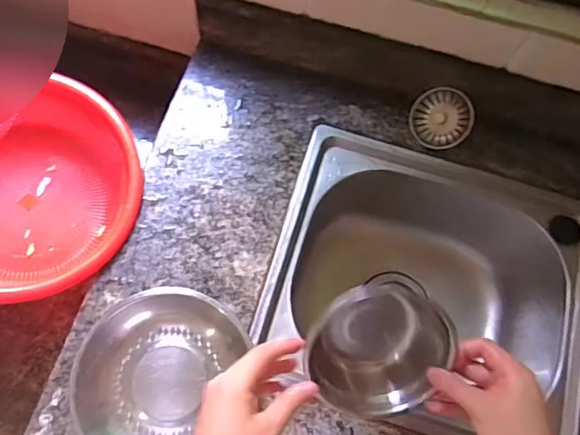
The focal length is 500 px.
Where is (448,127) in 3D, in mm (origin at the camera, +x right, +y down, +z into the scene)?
(202, -115, 654)

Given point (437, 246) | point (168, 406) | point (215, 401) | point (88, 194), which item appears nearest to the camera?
point (215, 401)

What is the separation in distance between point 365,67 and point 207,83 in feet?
0.696

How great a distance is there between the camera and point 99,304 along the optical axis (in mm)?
562

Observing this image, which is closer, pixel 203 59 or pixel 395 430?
pixel 395 430

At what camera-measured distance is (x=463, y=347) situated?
46.3 centimetres

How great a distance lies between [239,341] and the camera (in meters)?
0.534

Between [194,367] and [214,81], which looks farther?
[214,81]

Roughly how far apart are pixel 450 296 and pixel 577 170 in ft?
0.805

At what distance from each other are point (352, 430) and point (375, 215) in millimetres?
337

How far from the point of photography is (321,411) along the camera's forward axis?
21.43 inches

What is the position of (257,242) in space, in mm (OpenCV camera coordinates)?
(-41, 30, 604)

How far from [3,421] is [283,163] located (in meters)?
0.503

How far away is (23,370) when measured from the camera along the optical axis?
67.0cm

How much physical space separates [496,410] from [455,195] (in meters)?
0.398

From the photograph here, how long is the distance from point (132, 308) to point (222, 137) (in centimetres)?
24.6

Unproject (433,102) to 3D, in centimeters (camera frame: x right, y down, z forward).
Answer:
(18.5, -14.9, 66.1)

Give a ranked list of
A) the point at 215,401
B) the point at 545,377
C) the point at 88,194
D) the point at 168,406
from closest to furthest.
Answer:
the point at 215,401 → the point at 168,406 → the point at 545,377 → the point at 88,194

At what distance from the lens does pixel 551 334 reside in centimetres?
63.5

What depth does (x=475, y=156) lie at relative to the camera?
26.38 inches

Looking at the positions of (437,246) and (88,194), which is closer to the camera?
(88,194)

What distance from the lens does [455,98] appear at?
643mm

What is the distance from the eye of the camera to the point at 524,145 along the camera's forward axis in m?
0.659
